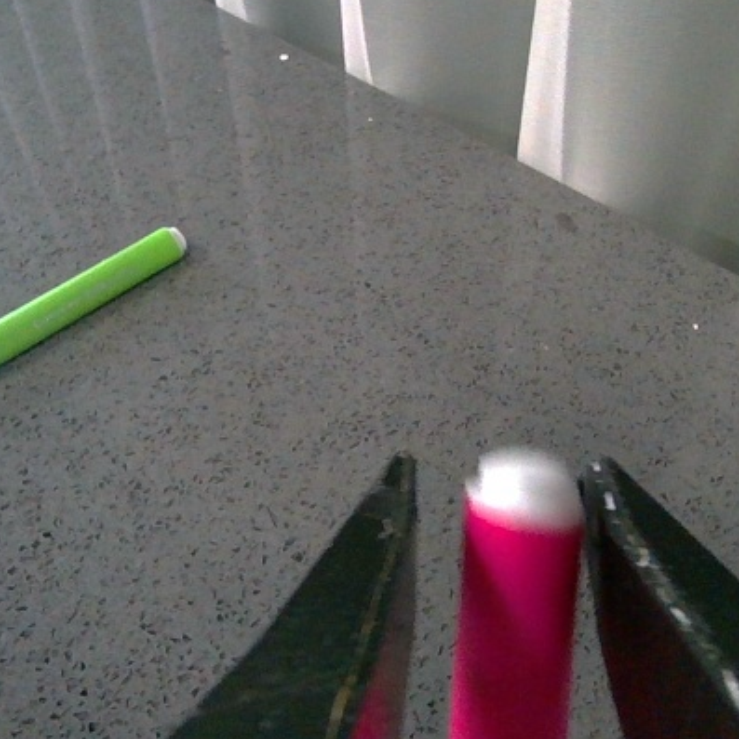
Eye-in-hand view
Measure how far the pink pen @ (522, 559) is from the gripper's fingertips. About 0.016 metres straight-line.
